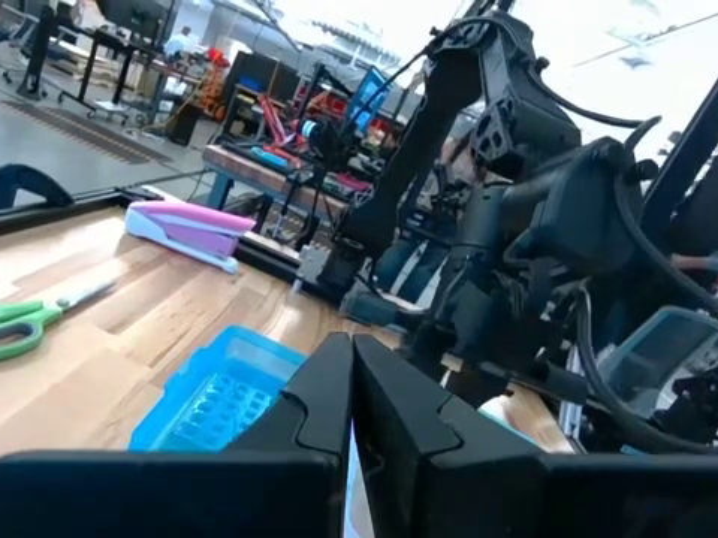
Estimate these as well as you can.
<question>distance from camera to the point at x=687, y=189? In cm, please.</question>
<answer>70.1 centimetres</answer>
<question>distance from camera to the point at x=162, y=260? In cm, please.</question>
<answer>61.8 centimetres</answer>
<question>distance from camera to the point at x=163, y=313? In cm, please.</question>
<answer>50.1 centimetres</answer>
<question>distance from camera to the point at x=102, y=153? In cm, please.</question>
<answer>384.6 centimetres</answer>
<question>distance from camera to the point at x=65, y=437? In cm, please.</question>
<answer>30.3 centimetres</answer>
